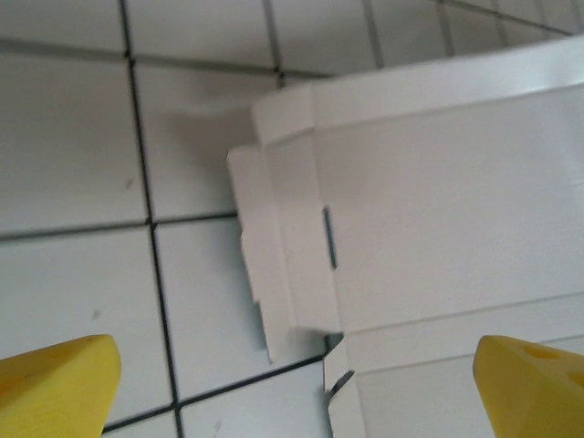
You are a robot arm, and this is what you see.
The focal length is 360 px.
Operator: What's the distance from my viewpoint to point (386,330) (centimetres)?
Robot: 23.4 centimetres
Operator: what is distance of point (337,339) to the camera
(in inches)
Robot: 9.4 inches
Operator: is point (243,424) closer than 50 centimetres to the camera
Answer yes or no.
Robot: Yes
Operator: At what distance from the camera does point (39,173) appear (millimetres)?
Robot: 183 millimetres
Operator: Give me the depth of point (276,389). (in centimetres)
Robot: 22.0 centimetres
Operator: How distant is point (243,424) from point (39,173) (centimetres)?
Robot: 17.6 centimetres
